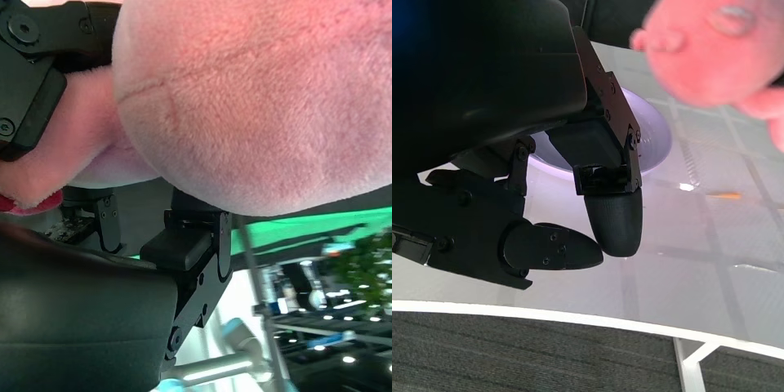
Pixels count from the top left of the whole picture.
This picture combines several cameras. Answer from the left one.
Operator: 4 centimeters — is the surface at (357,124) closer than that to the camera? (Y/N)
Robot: N
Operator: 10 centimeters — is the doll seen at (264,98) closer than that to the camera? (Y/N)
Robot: Y
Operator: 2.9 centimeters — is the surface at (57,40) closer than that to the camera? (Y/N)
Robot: N
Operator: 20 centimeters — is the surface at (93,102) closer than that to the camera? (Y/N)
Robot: Y
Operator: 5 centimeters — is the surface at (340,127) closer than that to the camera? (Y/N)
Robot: N
